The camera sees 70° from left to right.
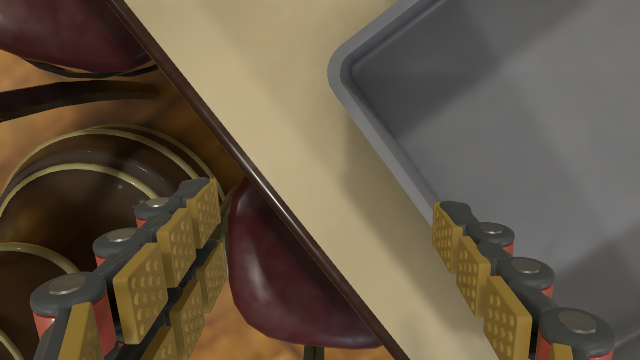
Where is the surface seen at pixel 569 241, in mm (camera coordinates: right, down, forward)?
(222, 55, 406)

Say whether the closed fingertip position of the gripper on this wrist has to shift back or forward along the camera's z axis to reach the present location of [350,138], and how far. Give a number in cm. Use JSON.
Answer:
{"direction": "forward", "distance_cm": 22.2}

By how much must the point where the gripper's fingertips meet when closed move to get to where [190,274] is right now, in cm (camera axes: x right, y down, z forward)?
(-4.7, 0.9, -0.9)

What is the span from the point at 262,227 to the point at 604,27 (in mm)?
499

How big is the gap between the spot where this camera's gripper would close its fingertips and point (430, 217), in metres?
0.120

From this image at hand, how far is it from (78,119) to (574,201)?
1.124 m

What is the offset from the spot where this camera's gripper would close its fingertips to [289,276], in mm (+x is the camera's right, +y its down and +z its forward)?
(-50, 128, 547)

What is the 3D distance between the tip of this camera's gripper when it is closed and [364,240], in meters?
0.250

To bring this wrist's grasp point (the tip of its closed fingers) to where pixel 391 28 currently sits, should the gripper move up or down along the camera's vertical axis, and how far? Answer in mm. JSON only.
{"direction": "up", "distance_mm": 124}

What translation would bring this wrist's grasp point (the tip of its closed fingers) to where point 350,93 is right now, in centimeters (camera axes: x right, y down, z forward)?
(1.5, -7.3, 9.1)

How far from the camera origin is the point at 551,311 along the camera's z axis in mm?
105

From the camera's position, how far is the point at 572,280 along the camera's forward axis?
0.415 m

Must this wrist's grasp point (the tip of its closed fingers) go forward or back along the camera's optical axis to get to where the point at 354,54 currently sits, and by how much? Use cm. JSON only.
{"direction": "forward", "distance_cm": 11.3}

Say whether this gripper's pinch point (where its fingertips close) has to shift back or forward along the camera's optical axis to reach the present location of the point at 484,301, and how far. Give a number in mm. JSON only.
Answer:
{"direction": "back", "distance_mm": 34}

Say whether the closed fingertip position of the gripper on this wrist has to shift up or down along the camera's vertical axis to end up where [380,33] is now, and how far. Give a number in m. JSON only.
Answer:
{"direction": "up", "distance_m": 0.109}

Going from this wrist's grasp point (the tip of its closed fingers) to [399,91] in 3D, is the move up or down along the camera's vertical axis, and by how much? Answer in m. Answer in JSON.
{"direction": "up", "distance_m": 0.097}

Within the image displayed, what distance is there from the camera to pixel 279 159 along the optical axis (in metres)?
0.395

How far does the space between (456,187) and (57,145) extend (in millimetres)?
931

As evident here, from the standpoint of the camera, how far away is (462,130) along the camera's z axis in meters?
0.383

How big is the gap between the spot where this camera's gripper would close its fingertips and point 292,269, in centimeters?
55.7
